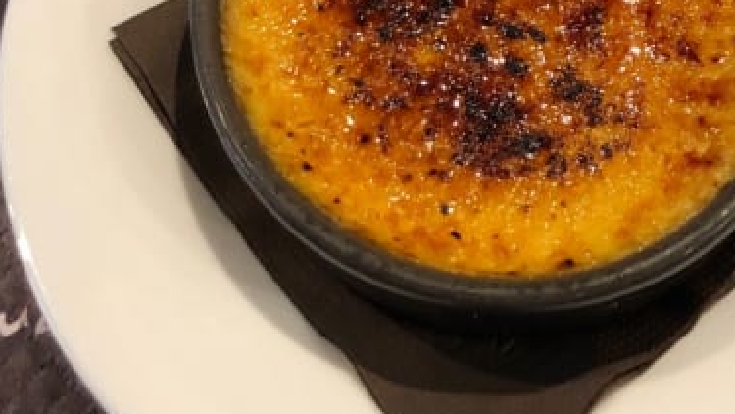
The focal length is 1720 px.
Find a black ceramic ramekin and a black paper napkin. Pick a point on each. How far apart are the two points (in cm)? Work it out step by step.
Black ceramic ramekin: at (567, 285), depth ≈ 28.4 cm
Black paper napkin: at (483, 371), depth ≈ 30.2 cm
Offset in the image plane ≈ 2.4 cm
Depth offset = 30.2 − 28.4 = 1.8 cm
Distance = √(offset in the image plane² + depth offset²) = √(2.4² + 1.8²) = 3.0 cm
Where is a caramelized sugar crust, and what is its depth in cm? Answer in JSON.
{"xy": [510, 8], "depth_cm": 32.4}
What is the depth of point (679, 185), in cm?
30.5
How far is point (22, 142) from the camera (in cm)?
31.5
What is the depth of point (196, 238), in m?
0.314
